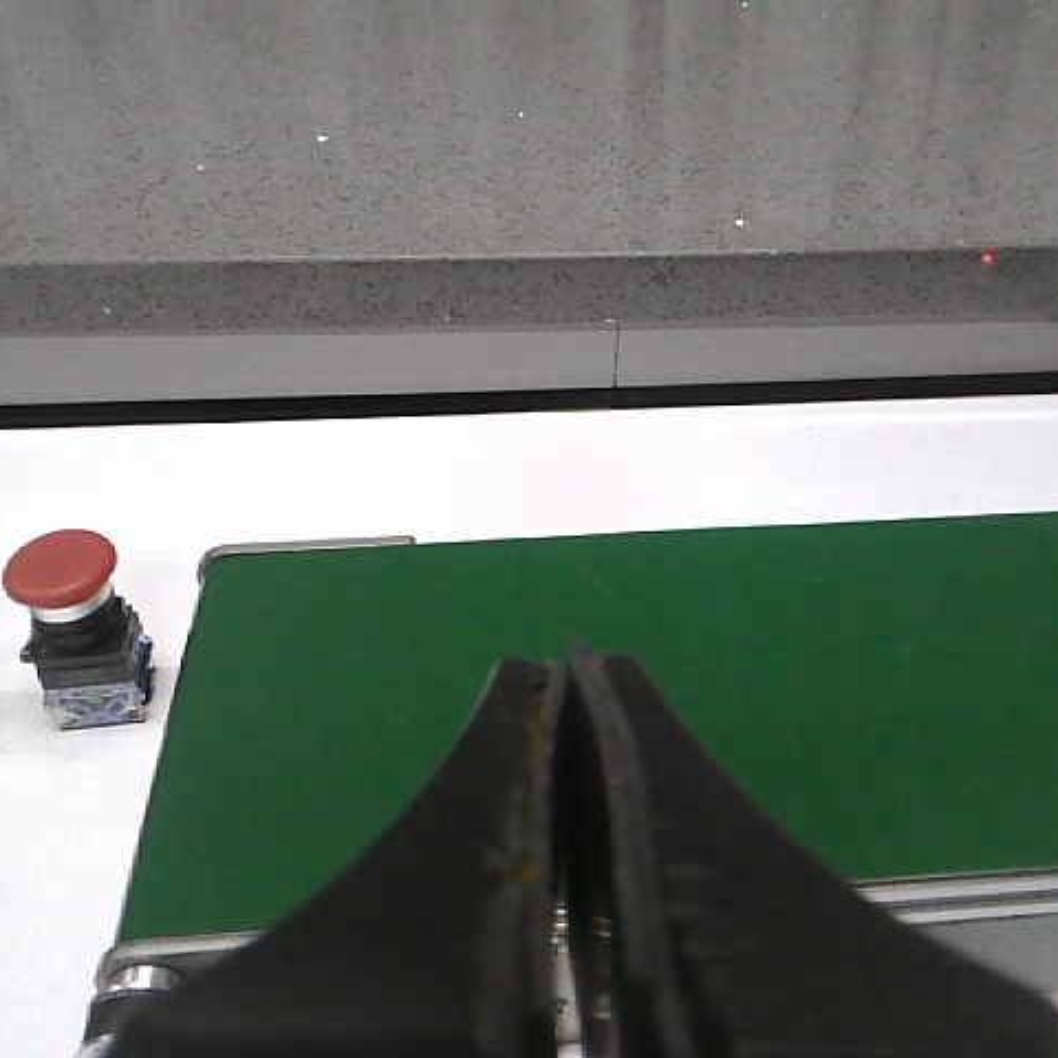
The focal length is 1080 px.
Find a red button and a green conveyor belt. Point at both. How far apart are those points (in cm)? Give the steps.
Red button: at (60, 567), depth ~ 38.9 cm
Green conveyor belt: at (946, 695), depth ~ 35.0 cm
Gap across the image ~ 30.5 cm
Depth gap = 38.9 - 35.0 = 3.9 cm
Total distance = sqrt(gap across the image**2 + depth gap**2) = sqrt(30.5**2 + 3.9**2) = 30.7 cm
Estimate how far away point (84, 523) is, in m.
0.52
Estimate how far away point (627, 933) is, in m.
0.07
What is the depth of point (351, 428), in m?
0.58
